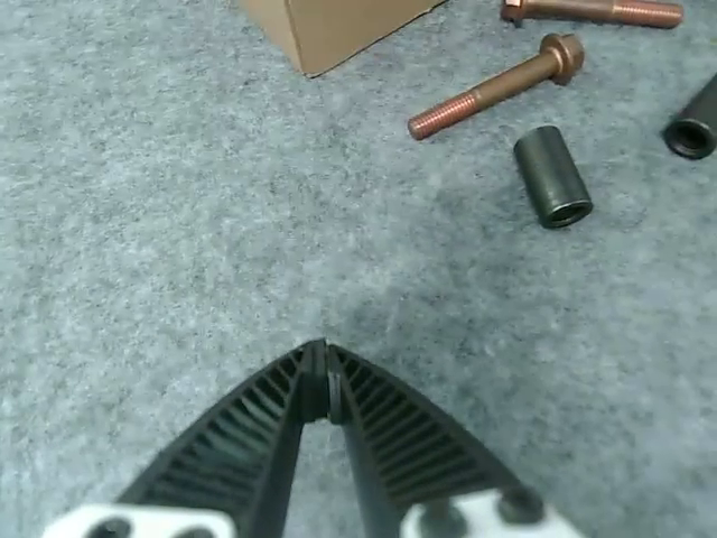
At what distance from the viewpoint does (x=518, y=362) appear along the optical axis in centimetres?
16.8

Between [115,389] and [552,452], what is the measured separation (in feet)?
0.483

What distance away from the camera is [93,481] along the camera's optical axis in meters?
0.166

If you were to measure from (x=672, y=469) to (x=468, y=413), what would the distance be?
61 millimetres

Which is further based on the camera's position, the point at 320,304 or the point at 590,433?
the point at 320,304

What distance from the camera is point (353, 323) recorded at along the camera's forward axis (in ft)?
0.588

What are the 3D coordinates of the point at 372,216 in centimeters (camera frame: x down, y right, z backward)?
(-2.1, 0.6, -19.6)

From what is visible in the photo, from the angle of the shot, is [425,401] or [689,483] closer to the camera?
[425,401]

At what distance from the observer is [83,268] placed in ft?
0.656

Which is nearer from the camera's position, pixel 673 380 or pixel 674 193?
pixel 673 380

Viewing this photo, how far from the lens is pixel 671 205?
0.186m

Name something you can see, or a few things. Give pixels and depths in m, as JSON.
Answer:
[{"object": "sleeve", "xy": [551, 176], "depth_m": 0.180}, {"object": "bolt", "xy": [499, 85], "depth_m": 0.205}]

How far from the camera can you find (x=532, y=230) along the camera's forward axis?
187mm

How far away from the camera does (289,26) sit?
20.4 cm

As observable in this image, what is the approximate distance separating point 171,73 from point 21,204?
89 mm

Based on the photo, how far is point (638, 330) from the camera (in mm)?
169

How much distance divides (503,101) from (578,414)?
12.8 cm

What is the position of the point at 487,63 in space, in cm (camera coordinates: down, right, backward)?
(-9.1, 5.8, -22.3)
